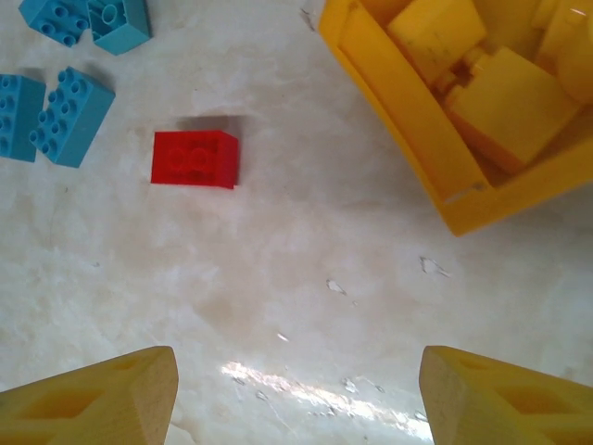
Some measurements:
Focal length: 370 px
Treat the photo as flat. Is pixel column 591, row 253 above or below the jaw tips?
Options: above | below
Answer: above
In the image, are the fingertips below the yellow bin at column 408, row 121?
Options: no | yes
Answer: yes
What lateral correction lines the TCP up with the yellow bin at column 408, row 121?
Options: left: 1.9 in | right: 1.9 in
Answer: right: 1.9 in
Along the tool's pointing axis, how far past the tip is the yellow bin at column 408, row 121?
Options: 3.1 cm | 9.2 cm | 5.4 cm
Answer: 9.2 cm
